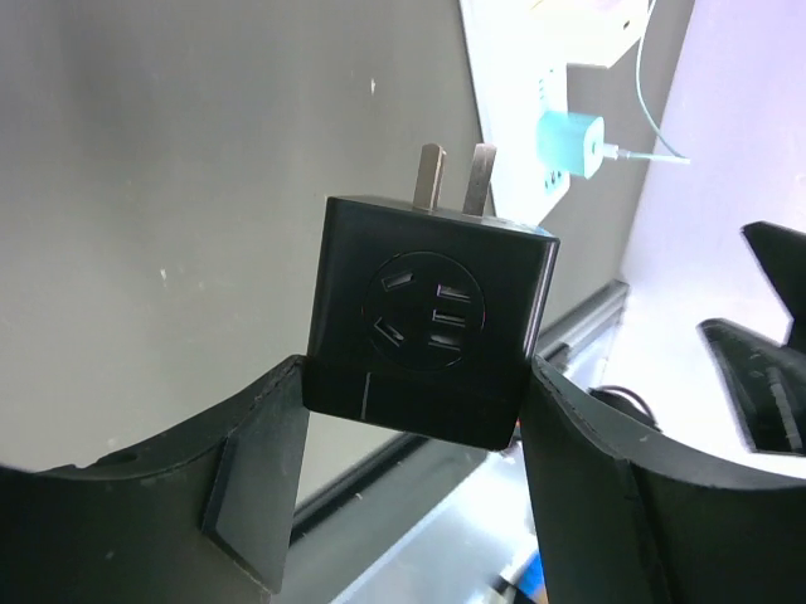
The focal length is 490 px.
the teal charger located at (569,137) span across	5.1 cm
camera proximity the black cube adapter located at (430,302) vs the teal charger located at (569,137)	The black cube adapter
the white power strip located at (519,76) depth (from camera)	33.6 cm
